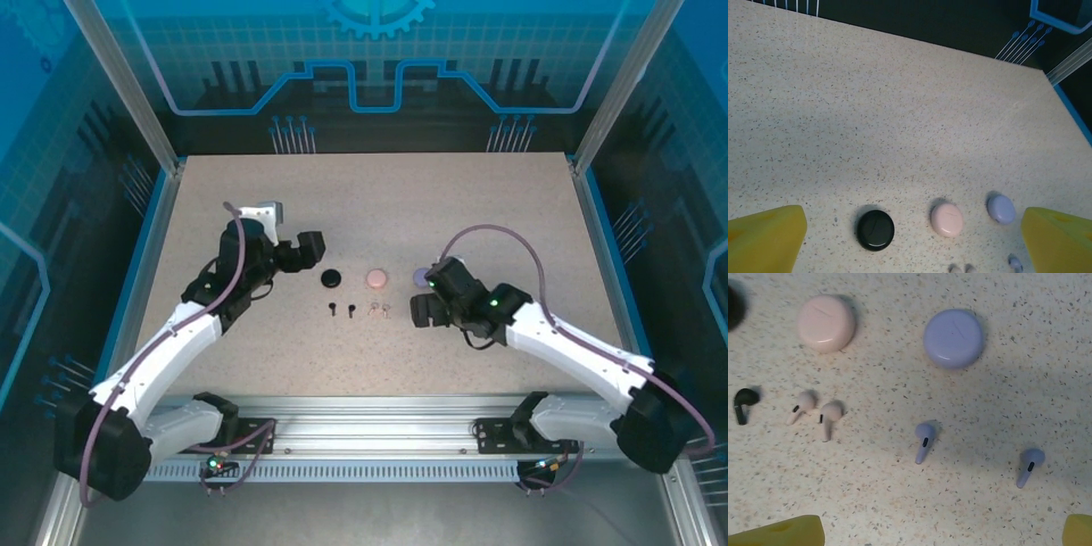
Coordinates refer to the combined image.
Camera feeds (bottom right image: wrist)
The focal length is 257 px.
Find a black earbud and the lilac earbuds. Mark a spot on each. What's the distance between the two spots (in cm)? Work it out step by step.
Black earbud: pixel (744, 402), depth ≈ 22.2 cm
Lilac earbuds: pixel (923, 437), depth ≈ 20.5 cm
Offset across the image ≈ 16.1 cm
Depth offset = 22.2 - 20.5 = 1.7 cm
Total distance = √(offset across the image² + depth offset²) = √(16.1² + 1.7²) = 16.2 cm
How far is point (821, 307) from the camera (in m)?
0.213
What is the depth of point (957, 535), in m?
0.203
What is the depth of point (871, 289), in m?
0.234
